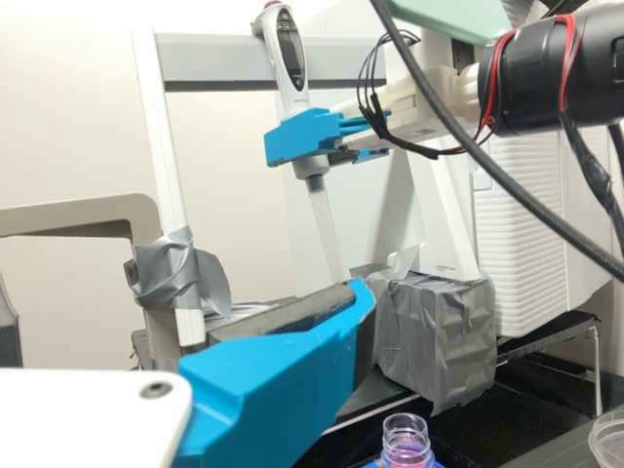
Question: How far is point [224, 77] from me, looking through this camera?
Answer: 41.2 centimeters

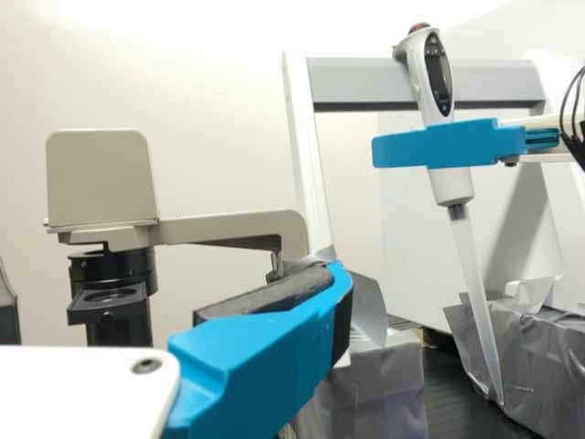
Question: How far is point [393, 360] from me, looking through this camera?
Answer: 34.1 centimeters

